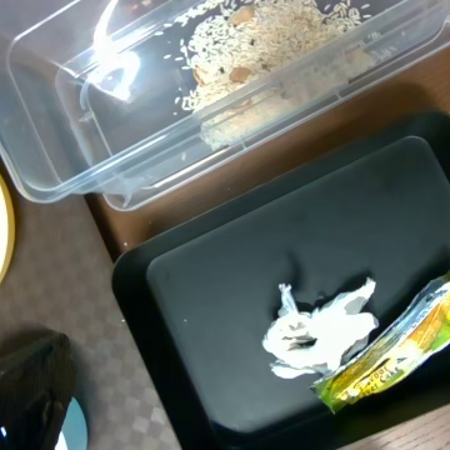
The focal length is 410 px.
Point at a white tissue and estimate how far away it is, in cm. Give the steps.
Pixel: (310, 338)
Edge pixels: (268, 332), (377, 326)
Size in pixels = √((377 - 268)² + (332 - 326)²) = 109 px
Real size ≈ 8.1 cm
Depth = focal length × real size / size in pixels = 410 × 8.1 / 109 = 30.5 cm
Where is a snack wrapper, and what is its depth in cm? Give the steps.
Pixel: (443, 311)
Edge pixels: (386, 330), (417, 366)
Size in pixels = √((417 - 386)² + (366 - 330)²) = 48 px
Real size ≈ 3.3 cm
Depth = focal length × real size / size in pixels = 410 × 3.3 / 48 = 28.2 cm
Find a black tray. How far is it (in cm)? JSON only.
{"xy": [385, 213], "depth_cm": 30.9}
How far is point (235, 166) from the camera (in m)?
0.33
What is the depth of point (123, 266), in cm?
31.1
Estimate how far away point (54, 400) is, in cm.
8.7
